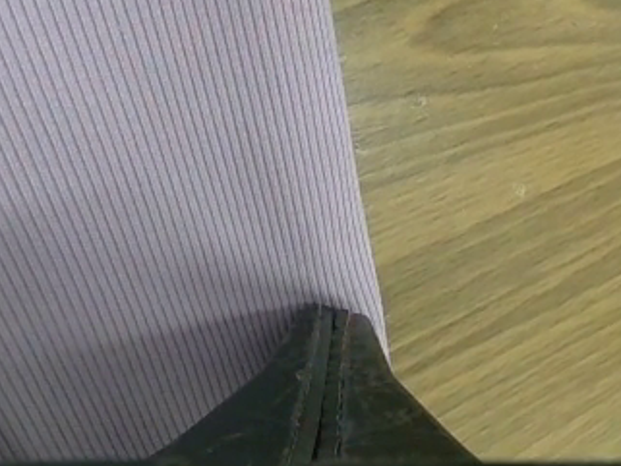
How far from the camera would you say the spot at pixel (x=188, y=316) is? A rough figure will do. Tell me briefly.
The estimated depth of the spot at pixel (x=188, y=316) from the camera is 14 cm.
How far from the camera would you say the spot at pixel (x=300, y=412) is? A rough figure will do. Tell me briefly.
The estimated depth of the spot at pixel (x=300, y=412) from the camera is 9 cm.
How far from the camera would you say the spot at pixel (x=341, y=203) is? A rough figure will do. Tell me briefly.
The estimated depth of the spot at pixel (x=341, y=203) from the camera is 14 cm.
